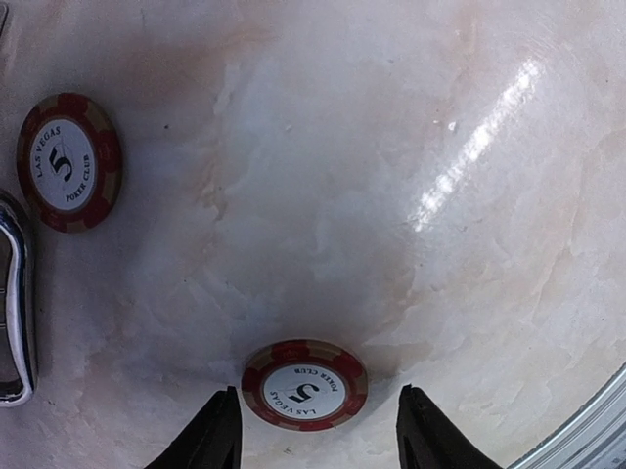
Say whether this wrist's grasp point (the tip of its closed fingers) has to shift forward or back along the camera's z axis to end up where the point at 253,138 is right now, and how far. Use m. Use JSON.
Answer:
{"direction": "back", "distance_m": 0.017}

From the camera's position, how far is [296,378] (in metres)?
0.094

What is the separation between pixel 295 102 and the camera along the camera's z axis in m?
0.074

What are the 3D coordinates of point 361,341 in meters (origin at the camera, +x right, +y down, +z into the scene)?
(0.014, 0.031, 0.097)

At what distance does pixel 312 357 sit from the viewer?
9.6 centimetres

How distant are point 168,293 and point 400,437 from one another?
0.083 m

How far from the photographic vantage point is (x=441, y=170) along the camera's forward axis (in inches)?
3.13

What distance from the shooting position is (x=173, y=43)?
0.069m

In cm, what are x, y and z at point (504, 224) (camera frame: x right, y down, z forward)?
(5.1, -0.3, 8.4)

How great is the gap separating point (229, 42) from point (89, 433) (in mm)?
172

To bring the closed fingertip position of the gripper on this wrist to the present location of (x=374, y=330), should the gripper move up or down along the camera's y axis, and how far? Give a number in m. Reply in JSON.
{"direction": "up", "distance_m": 0.023}

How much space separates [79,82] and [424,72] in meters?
0.088

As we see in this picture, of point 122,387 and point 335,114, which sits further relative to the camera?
point 122,387

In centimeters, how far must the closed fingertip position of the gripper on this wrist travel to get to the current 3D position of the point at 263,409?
1.8

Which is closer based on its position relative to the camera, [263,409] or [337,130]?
[337,130]

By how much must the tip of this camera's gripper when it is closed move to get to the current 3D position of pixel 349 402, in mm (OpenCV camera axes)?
(10, 0, 3)

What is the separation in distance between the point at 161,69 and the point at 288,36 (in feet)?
0.102

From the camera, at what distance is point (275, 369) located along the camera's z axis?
96mm

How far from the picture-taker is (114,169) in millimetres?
76

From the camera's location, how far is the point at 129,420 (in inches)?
4.50

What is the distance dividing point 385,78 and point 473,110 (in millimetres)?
23

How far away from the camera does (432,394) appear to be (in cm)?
10.5

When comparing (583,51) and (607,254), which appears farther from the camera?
(607,254)

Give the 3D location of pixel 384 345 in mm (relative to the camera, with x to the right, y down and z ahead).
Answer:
(21, 33, 97)

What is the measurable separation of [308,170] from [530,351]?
0.318 feet
